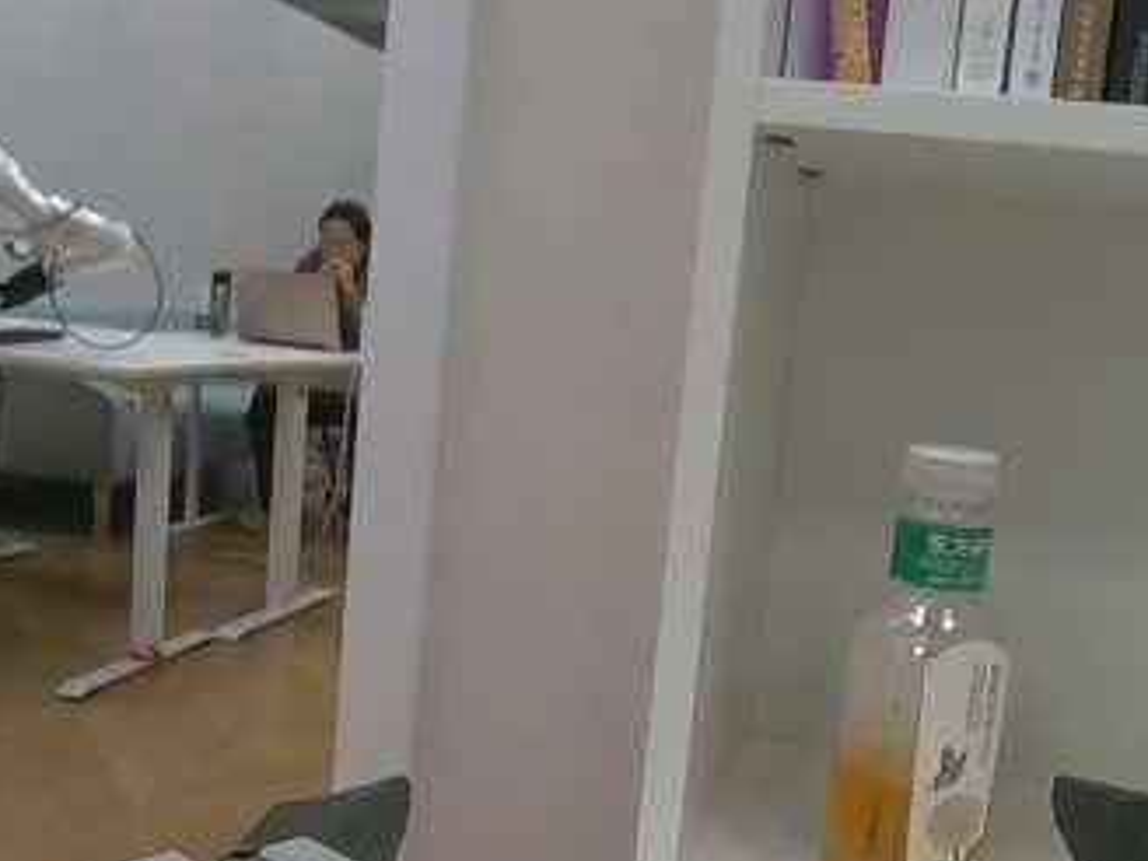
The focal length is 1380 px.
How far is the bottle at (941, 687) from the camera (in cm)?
57.2
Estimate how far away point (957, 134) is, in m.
0.533
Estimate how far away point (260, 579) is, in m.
4.163
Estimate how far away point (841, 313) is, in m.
0.785
